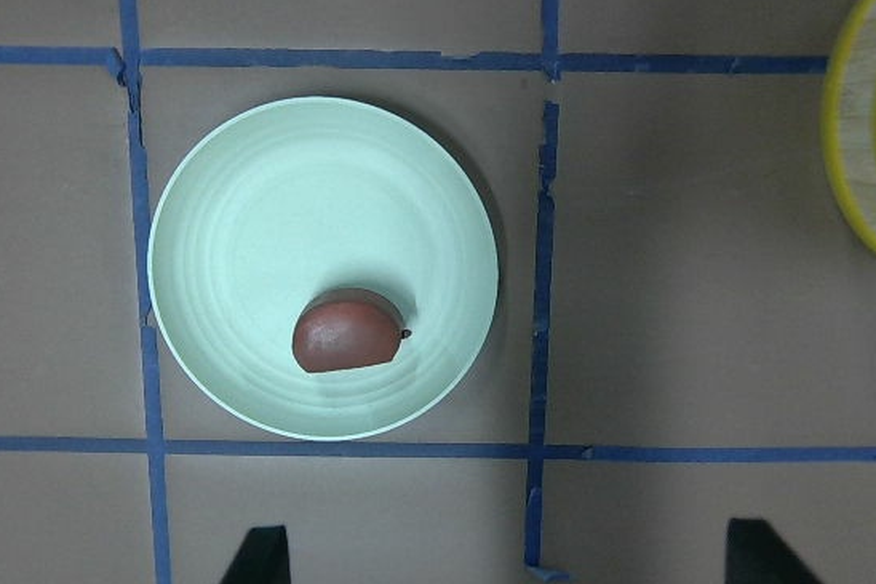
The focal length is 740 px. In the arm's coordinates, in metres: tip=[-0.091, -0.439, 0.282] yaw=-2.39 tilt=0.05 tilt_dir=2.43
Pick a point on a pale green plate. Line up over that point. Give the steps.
Pale green plate: at (307, 197)
Spot straight below the gripper: (467, 300)
Gap right in the image ≈ -0.093 m
Gap up in the image ≈ 0.063 m
Image right, in the arm's axes = (cos(yaw), sin(yaw)) = (cos(-2.39), sin(-2.39)) = (-0.731, -0.683)
Image up, in the arm's axes = (-sin(yaw), cos(yaw)) = (0.683, -0.731)
Move = gap right · image right + gap up · image up = -0.093 · (-0.731, -0.683) + 0.063 · (0.683, -0.731) = (0.111, 0.017) m
Target = tip + move = (-0.091, -0.439) + (0.111, 0.017) = (0.020, -0.422) m
Distance to move = √(0.111² + 0.017²) = 0.112 m
Lined up before moving (within 0.02 m)? 0.112 ≥ 0.02, so no
